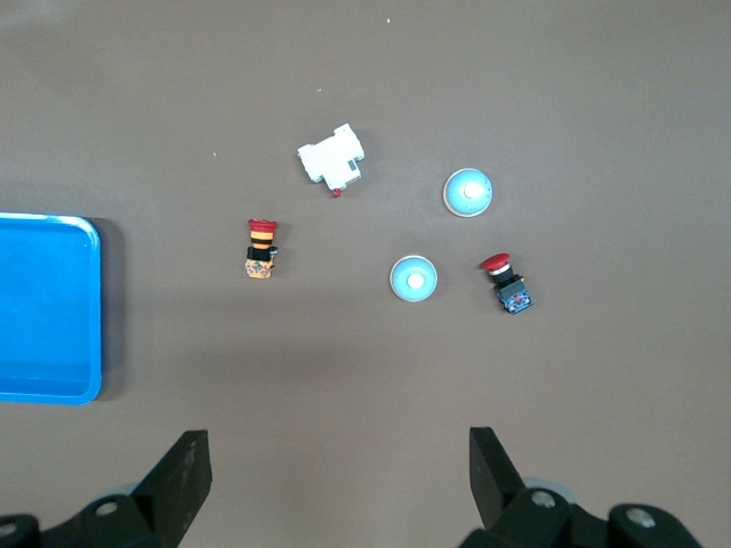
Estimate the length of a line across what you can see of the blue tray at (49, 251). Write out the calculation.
True size ≈ 25.8 cm
Edge pixels: (50, 216), (50, 402)
Apparent size = 402 - 216 = 186 px
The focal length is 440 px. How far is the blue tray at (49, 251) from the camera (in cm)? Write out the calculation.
Depth = focal length × true size / apparent size = 440 × 25.8 / 186 = 61.0 cm
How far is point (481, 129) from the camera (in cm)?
59.2
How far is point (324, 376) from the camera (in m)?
0.630
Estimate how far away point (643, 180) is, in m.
0.592
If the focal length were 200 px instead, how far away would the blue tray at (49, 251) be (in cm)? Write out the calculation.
Depth = focal length × true size / apparent size = 200 × 25.8 / 186 = 27.7 cm
